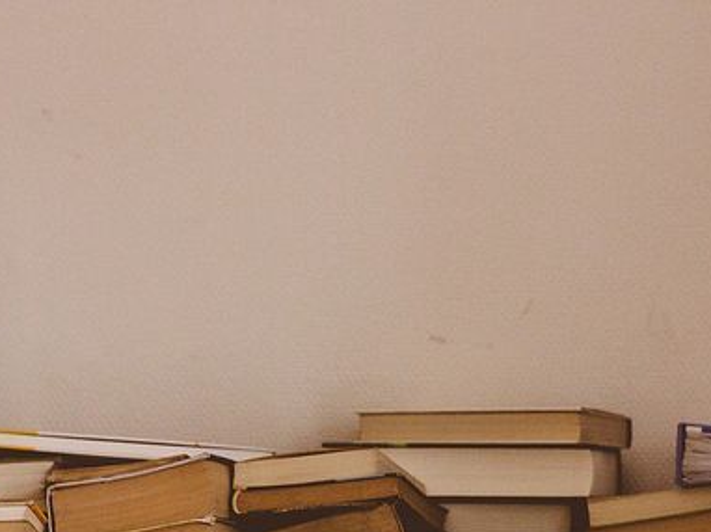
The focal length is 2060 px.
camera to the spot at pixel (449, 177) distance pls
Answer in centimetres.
178.4 centimetres
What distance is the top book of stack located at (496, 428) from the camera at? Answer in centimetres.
154.6 centimetres
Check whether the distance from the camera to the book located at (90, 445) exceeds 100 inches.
no
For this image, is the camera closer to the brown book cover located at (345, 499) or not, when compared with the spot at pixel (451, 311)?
yes
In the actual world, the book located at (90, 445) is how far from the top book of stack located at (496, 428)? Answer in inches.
11.9 inches
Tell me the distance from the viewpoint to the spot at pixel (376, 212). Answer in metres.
1.787 metres
